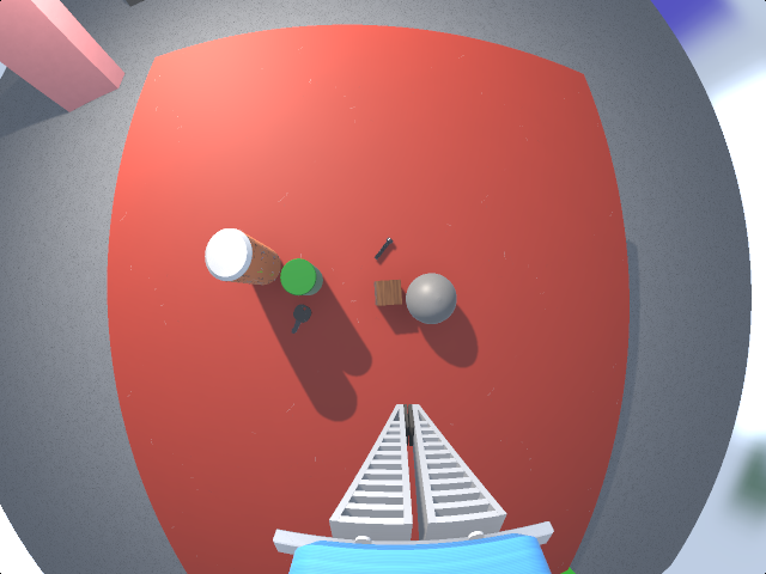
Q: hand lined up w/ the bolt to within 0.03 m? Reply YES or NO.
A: NO
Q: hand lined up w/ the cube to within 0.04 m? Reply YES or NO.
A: YES
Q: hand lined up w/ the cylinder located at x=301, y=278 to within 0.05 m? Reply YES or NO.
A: NO
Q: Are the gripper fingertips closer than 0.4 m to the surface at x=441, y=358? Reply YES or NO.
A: YES
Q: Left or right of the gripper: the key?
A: left
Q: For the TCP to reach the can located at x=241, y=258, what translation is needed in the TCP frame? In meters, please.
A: left by 0.153, up by 0.077 and forward by 0.118
